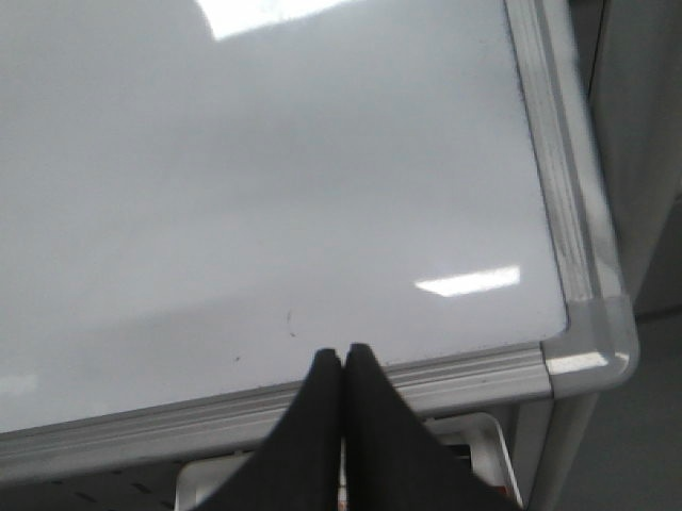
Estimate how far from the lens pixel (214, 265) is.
~19.8 cm
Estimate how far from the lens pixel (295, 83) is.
~19.8 cm
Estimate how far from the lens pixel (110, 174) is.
~20.1 cm
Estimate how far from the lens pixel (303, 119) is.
~19.8 cm
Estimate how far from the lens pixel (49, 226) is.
~20.2 cm
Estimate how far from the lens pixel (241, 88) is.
~19.9 cm
